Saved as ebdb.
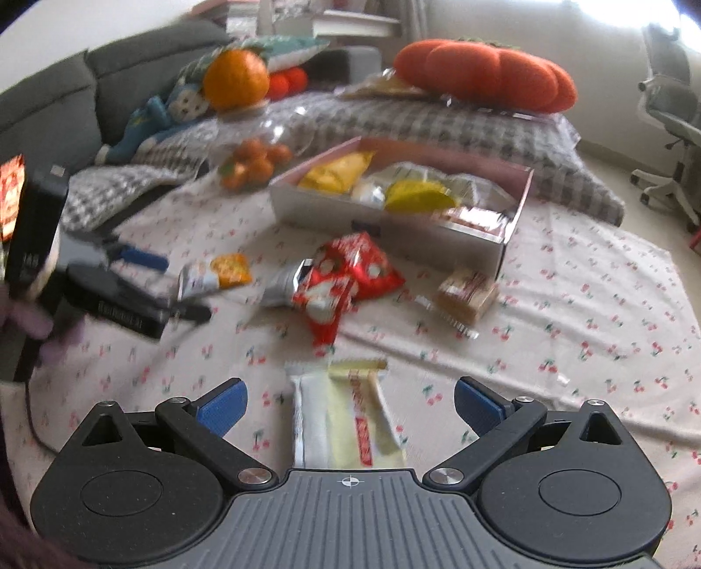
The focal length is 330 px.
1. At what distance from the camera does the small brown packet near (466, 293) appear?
About 223 millimeters.
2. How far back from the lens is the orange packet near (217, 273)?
About 283 millimeters.
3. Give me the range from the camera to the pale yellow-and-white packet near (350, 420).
About 164 millimeters.
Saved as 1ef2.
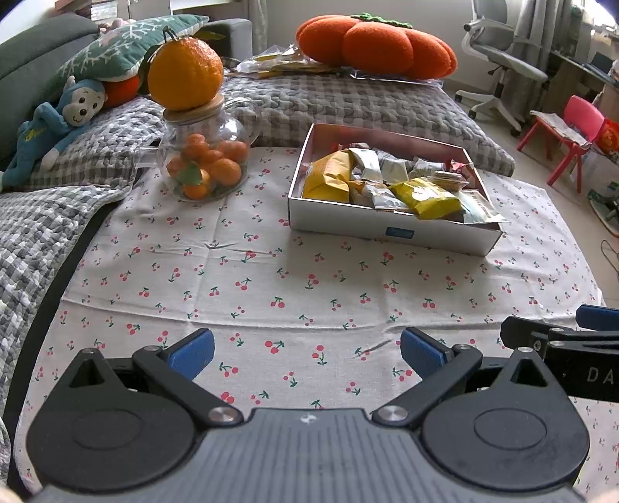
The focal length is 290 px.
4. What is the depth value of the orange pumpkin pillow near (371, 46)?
About 412 millimeters.
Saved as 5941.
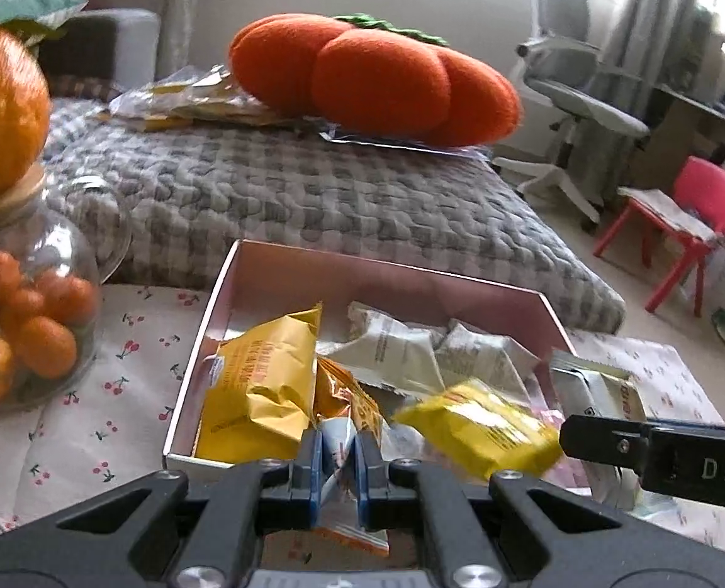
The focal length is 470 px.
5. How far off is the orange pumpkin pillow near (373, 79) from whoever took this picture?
About 420 millimeters.
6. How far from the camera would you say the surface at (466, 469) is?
About 207 millimeters.
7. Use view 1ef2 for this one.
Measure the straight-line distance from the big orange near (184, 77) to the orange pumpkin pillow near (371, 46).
About 358 millimeters.
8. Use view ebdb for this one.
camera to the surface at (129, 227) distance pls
About 411 millimeters.
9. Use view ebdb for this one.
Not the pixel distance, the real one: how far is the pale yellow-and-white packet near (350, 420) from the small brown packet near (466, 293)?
About 122 millimeters.
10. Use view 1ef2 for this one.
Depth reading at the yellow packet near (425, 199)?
About 281 millimeters.
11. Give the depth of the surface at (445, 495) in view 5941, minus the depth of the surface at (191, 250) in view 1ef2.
-232 millimeters.
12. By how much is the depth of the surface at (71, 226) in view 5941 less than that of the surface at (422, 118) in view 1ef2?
160 millimeters.
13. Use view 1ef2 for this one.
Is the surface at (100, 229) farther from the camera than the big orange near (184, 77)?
Yep.
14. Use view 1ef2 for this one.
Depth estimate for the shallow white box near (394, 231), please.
About 305 millimeters.
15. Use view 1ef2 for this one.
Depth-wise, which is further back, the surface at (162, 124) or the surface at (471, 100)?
The surface at (471, 100).
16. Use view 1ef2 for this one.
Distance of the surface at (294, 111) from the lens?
About 425 millimeters.
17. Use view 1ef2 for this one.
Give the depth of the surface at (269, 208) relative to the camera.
About 356 millimeters.
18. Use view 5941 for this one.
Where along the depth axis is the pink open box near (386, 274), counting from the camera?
About 357 millimeters.
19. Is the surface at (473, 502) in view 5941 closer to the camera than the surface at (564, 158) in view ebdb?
Yep.
